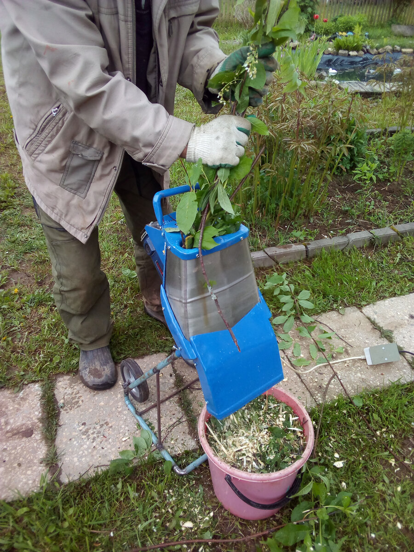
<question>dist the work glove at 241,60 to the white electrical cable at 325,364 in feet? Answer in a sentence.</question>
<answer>The distance separating the work glove at 241,60 and the white electrical cable at 325,364 is roughly 3 feet.</answer>
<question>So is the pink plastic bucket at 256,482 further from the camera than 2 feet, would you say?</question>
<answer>yes</answer>
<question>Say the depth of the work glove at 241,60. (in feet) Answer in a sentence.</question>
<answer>From where the picture was taken, the work glove at 241,60 is about 4 feet away.</answer>
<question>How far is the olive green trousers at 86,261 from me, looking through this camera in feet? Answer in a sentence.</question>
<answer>In camera coordinates, the olive green trousers at 86,261 has a depth of 5 feet.</answer>
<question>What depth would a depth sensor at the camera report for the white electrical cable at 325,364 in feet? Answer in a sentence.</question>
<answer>Along the camera's viewing axis, the white electrical cable at 325,364 is 6 feet out.</answer>
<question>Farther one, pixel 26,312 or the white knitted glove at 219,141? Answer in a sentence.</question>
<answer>Of pixel 26,312 and the white knitted glove at 219,141, the camera is farther from pixel 26,312.</answer>
